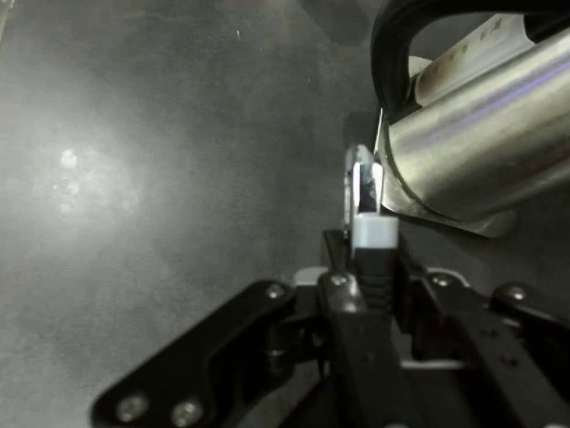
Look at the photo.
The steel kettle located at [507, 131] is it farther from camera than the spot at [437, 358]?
yes
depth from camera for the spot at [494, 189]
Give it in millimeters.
333 mm
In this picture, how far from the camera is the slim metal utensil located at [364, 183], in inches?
6.3 in
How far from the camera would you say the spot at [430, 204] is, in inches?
15.2 in
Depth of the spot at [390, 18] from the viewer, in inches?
10.9 in
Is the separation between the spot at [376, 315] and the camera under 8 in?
yes
